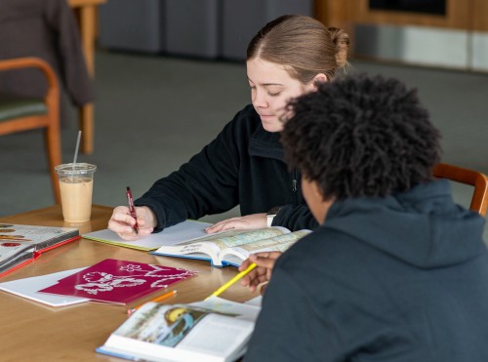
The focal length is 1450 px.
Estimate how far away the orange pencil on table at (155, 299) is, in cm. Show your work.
Edge pixels: (126, 312), (177, 291)
Physical span ≈ 9.0 cm
Apparent span = √((177 - 126)² + (312 - 291)²) = 55 px
Distance from the camera = focal length · physical span / apparent span = 1450 · 9.0 / 55 = 237.3 cm
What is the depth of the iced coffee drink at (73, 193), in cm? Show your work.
Edge pixels: (76, 162), (76, 223)
Physical span ≈ 11.9 cm
Apparent span = 223 - 162 = 61 px
Distance from the camera = focal length · physical span / apparent span = 1450 · 11.9 / 61 = 282.9 cm
